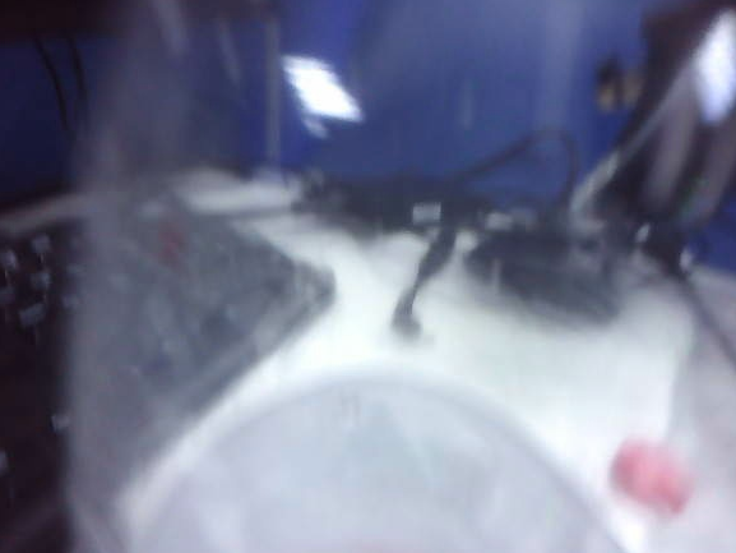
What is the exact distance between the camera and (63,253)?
28.8 centimetres

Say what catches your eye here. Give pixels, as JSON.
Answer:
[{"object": "cap", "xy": [651, 471]}, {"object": "bottle", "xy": [357, 477]}]

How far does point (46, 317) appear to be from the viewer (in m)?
0.247

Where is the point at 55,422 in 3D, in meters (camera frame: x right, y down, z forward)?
(-0.109, 0.051, 0.208)

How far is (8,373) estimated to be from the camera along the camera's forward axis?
215 millimetres

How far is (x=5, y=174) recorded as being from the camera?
44.8 centimetres

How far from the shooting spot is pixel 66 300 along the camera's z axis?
26.1 cm

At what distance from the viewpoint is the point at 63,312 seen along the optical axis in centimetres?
25.4

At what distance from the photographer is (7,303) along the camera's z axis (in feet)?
0.822

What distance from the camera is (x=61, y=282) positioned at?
269mm
